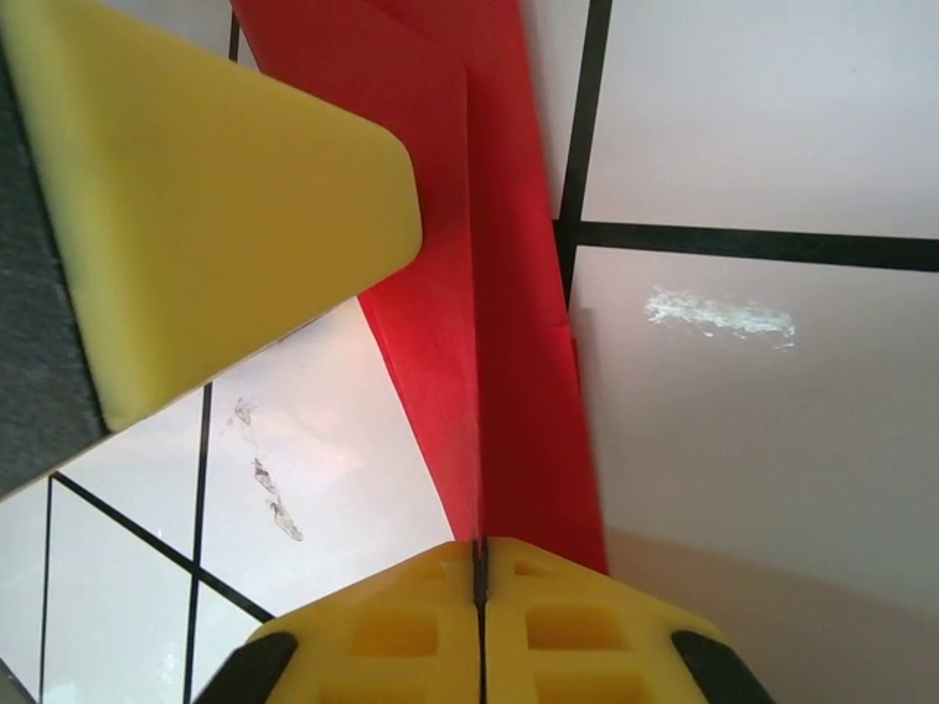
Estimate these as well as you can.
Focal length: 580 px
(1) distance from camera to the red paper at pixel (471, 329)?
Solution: about 3.9 in
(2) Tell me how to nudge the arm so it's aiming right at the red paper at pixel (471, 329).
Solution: 0.1 in to the left; 1.3 in up
